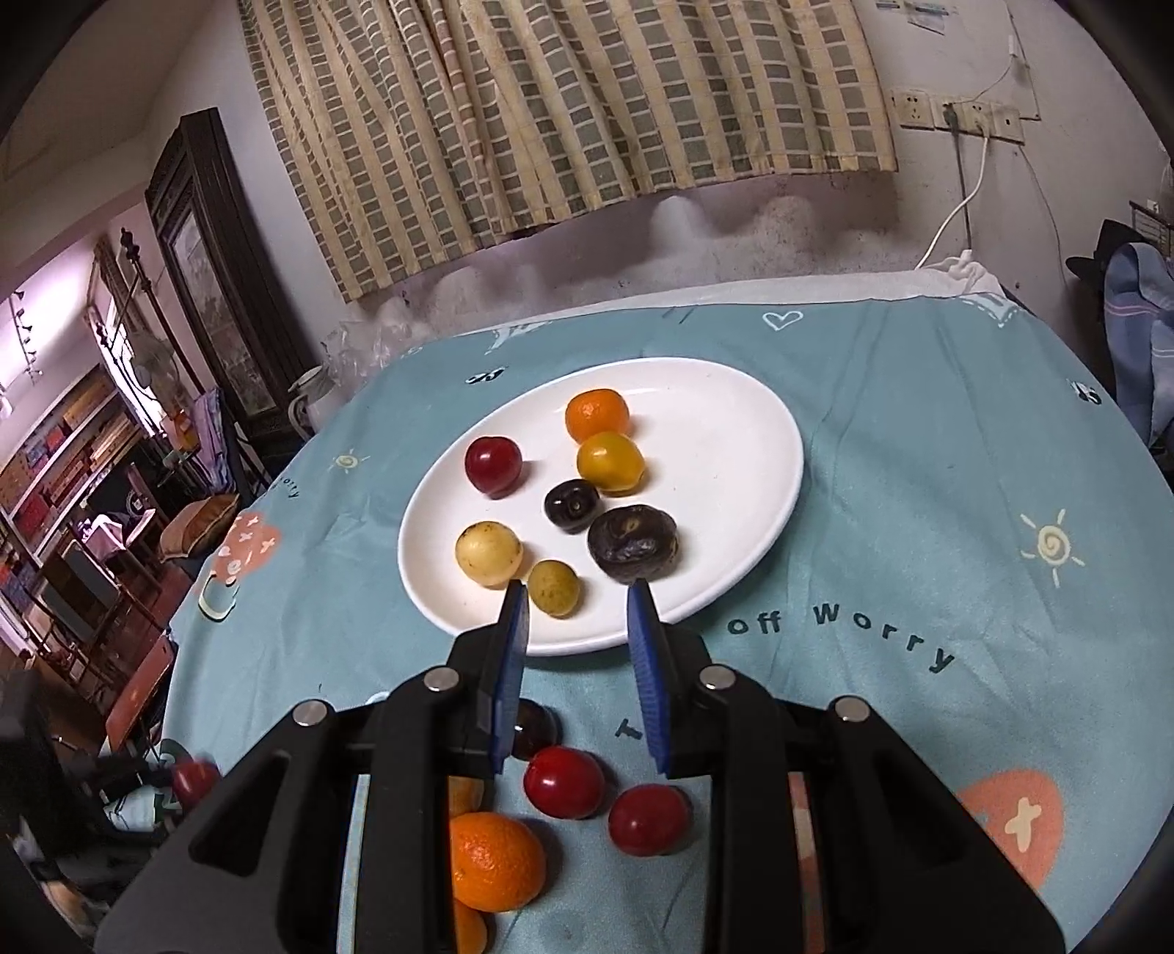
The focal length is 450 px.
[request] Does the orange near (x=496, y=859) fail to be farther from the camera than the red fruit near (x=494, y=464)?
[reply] yes
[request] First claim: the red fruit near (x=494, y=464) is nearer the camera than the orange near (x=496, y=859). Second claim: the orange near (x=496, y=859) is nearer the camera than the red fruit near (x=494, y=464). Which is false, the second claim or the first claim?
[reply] the first claim
